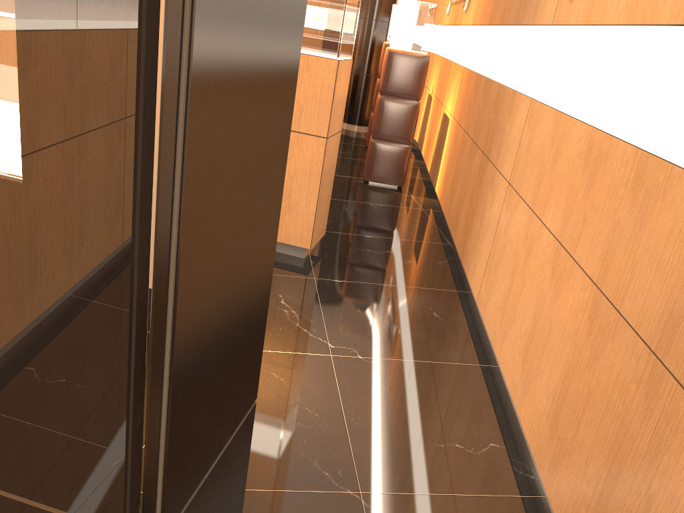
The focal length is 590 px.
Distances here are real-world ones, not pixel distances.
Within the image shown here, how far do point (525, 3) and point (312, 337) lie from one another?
266 cm

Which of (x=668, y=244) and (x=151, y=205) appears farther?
(x=668, y=244)

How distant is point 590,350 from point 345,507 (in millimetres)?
1087

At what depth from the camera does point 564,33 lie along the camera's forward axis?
3081 millimetres

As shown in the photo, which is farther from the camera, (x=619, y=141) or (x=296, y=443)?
(x=296, y=443)

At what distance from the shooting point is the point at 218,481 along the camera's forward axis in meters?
1.11

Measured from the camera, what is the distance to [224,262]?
87cm

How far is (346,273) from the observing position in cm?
433

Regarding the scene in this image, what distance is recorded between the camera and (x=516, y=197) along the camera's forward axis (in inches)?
135

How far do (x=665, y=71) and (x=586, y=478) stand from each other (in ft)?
4.60

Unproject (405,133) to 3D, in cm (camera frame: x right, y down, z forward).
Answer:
(71, -137, 659)

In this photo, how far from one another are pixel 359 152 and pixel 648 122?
6518mm

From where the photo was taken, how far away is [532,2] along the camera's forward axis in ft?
12.5

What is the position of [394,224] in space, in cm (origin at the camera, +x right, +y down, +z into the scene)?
(49, -30, 558)

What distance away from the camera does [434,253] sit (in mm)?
5025

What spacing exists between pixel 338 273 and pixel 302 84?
1.34 meters

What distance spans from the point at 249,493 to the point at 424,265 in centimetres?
281

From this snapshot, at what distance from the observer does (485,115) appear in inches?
184

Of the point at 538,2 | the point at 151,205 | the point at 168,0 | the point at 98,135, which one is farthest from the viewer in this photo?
the point at 538,2

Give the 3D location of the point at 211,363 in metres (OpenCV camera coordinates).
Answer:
(-0.20, 0.17, 0.92)

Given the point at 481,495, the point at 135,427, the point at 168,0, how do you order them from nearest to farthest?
the point at 168,0 < the point at 135,427 < the point at 481,495

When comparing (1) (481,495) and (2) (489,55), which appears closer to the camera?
(1) (481,495)

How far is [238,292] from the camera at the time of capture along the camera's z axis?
963 mm
